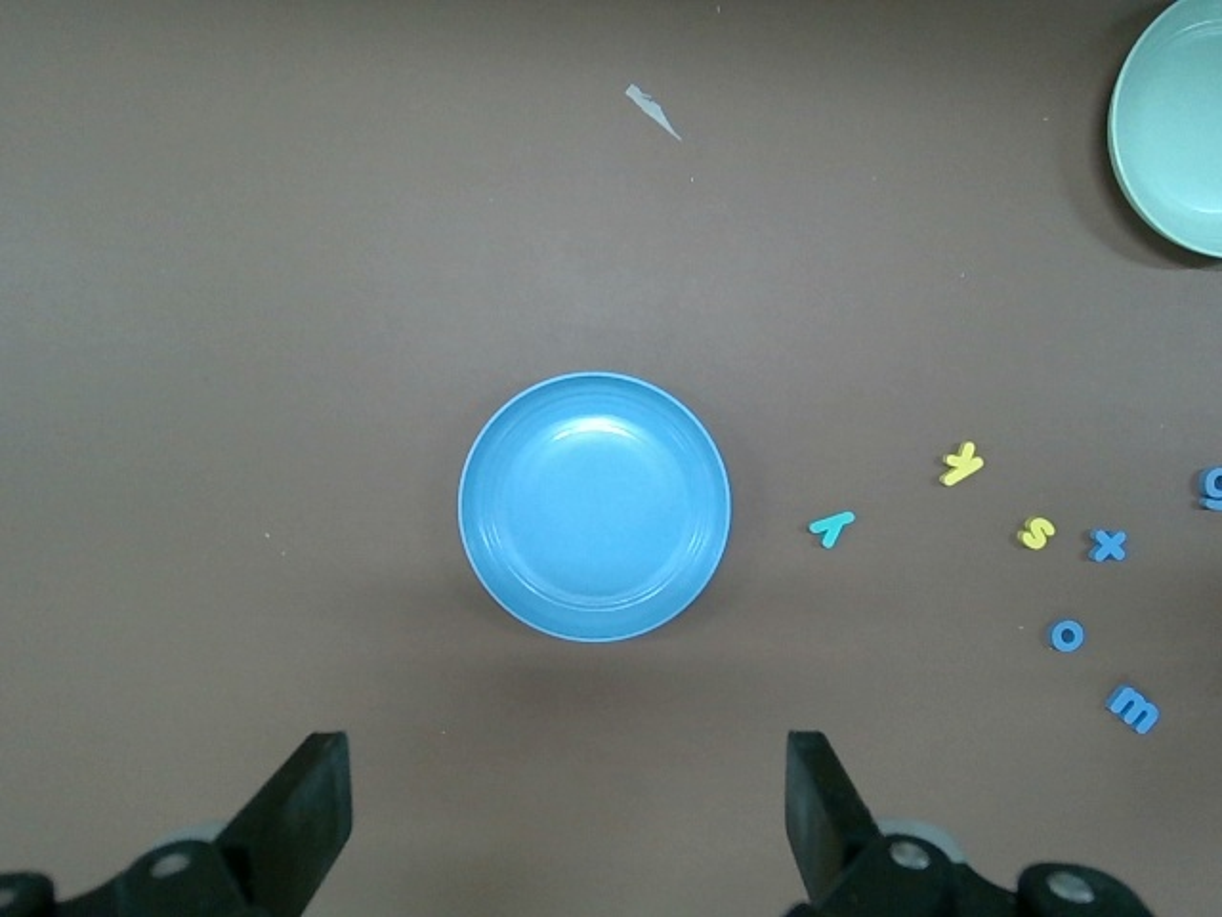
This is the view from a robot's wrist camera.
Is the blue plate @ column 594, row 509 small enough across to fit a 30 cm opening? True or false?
true
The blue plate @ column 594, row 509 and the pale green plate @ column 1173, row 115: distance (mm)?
517 mm
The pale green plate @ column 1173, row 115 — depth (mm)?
542 mm
